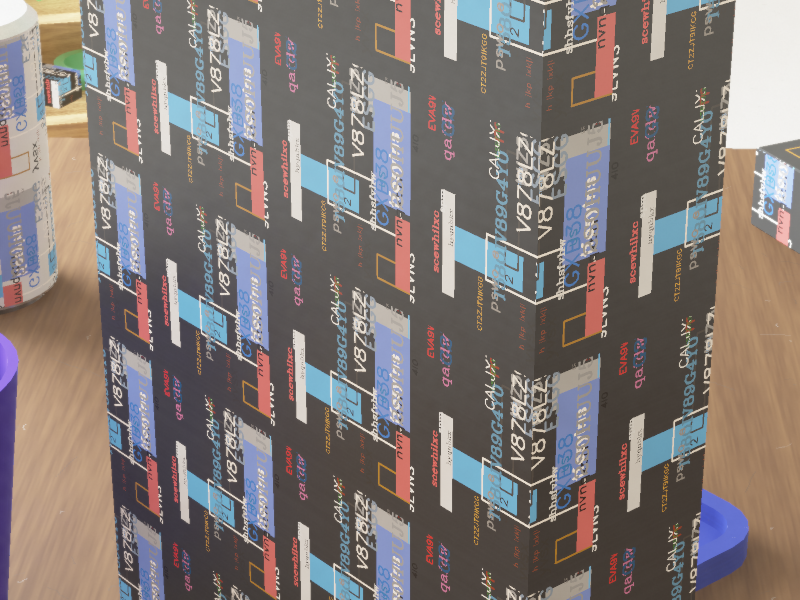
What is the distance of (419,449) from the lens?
519mm

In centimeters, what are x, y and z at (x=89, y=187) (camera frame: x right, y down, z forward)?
(-14.5, -5.3, 101.2)

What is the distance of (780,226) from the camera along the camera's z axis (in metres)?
0.950

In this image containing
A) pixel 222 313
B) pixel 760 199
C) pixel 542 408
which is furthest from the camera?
pixel 760 199

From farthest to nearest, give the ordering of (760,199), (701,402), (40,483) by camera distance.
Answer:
(760,199)
(40,483)
(701,402)

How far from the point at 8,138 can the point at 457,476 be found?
0.400 meters

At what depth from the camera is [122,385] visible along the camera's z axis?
627 millimetres

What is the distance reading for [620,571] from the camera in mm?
522

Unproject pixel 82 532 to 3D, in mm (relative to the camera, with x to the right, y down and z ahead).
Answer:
(-108, 79, 737)

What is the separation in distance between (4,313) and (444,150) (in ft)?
1.466

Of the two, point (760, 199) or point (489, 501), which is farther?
point (760, 199)

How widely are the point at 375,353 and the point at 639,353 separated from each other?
6.6 cm

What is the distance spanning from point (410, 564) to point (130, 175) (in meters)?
0.136

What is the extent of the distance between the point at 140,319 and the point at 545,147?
189mm

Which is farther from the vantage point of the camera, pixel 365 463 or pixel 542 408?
pixel 365 463

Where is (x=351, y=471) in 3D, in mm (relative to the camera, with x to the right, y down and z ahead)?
(-12, 43, 545)

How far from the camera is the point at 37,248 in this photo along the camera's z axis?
2.910ft

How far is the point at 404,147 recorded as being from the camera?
49.0 centimetres

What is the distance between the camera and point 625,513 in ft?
1.692

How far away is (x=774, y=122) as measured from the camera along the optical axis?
3.155 meters

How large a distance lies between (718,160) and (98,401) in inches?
15.12

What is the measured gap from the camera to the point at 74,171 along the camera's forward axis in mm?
1029
